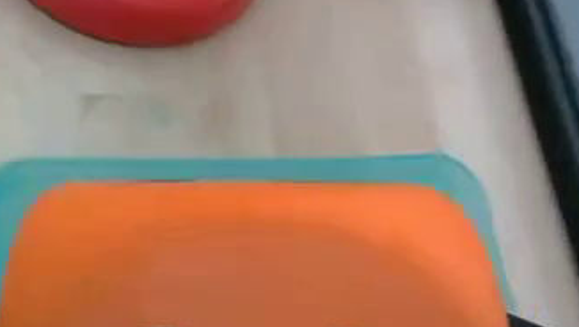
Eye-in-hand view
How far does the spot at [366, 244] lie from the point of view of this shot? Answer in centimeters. 8.5 centimeters.
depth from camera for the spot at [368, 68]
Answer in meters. 0.330 meters.
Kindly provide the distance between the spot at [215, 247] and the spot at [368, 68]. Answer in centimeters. 26.2 centimeters.
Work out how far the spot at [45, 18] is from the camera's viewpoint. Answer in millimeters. 264 millimeters.
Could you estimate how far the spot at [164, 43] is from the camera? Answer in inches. 11.0 inches.
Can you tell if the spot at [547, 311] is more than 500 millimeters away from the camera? No.
